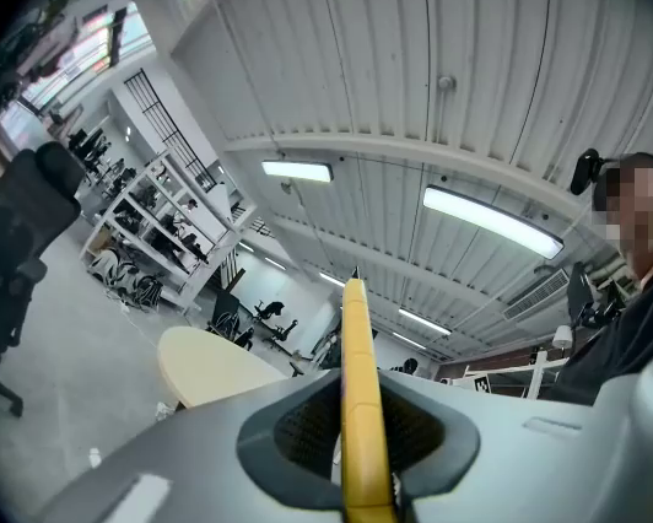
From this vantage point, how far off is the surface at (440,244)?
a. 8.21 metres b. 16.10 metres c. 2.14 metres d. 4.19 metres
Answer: c
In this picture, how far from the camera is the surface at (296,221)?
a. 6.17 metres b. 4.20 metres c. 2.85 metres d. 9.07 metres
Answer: b
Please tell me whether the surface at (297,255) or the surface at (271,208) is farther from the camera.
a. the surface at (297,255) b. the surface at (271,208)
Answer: a
